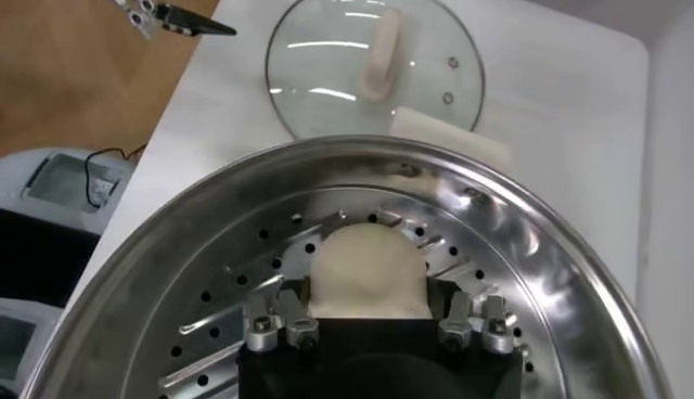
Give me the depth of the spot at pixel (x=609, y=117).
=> approx. 47.1 centimeters
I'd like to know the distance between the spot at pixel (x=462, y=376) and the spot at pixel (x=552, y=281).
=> approx. 15.0 centimeters
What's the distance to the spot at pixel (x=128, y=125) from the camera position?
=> approx. 105.9 centimeters
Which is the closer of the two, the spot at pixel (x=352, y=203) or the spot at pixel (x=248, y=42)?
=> the spot at pixel (x=352, y=203)
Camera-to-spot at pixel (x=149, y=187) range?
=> approx. 38.9 centimeters
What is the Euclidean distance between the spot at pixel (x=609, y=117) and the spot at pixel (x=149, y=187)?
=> approx. 58.3 centimeters
